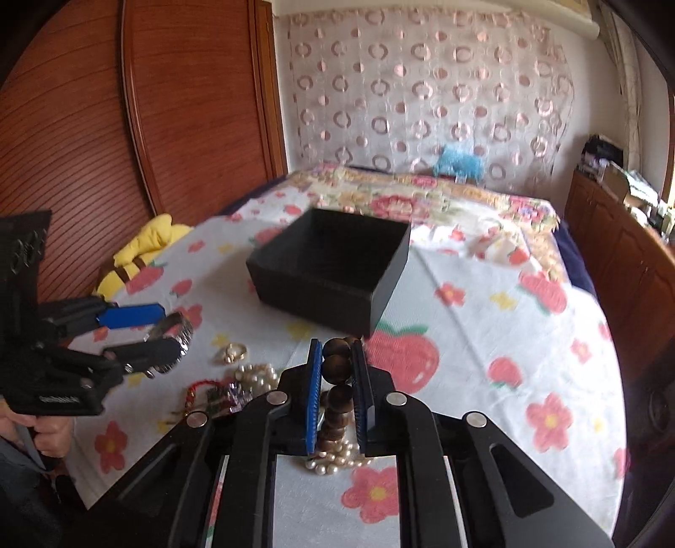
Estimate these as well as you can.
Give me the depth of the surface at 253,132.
1110 millimetres
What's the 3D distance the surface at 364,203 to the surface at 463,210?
447 millimetres
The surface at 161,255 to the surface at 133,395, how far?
277 millimetres
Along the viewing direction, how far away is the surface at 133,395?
185 millimetres
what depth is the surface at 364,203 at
1112 millimetres
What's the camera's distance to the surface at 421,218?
990 millimetres
